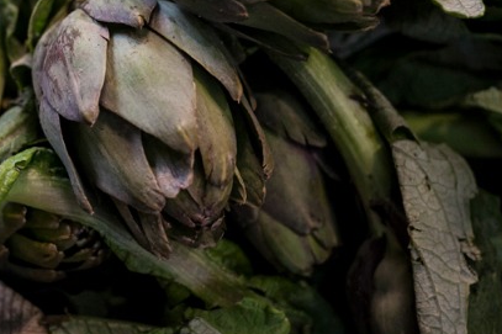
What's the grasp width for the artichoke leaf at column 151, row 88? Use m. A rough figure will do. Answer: 0.03 m
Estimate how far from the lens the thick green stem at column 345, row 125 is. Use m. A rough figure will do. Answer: 0.51 m
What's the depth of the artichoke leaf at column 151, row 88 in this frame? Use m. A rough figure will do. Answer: 0.46 m
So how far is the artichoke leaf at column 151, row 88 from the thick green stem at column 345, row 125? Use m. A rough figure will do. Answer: 0.10 m
